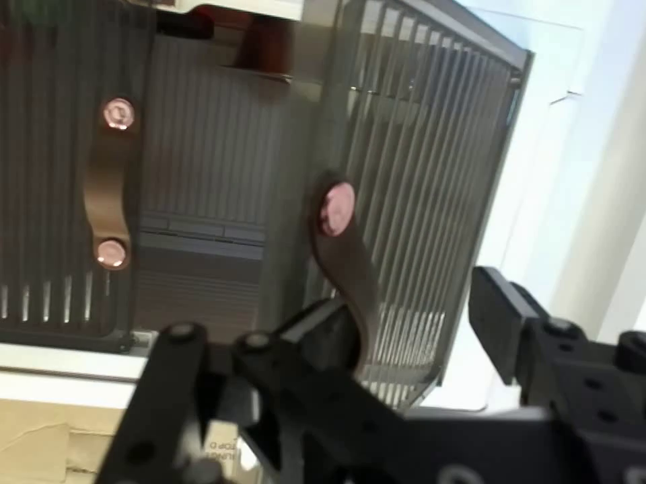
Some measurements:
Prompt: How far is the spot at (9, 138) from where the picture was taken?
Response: around 9.9 inches

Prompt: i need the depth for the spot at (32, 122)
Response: around 9.8 inches

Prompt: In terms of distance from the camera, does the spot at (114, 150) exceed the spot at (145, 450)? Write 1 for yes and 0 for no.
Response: 1

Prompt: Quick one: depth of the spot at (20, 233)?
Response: around 10.5 inches

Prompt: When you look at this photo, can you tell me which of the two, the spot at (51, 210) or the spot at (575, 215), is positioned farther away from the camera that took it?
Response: the spot at (575, 215)

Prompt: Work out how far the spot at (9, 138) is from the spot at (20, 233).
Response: around 2.0 inches

